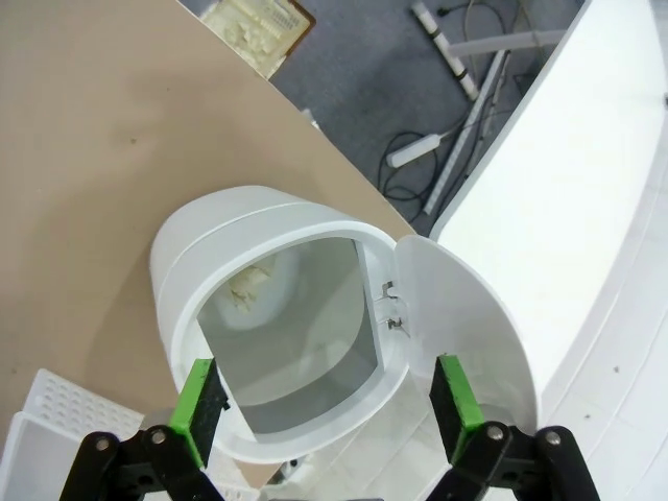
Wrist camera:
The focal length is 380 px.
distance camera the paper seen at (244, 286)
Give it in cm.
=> 29.2
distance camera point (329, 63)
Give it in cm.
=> 118.1
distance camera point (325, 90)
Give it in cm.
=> 120.8
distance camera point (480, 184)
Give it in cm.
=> 42.1
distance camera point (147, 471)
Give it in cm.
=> 8.0
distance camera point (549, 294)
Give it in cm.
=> 59.6
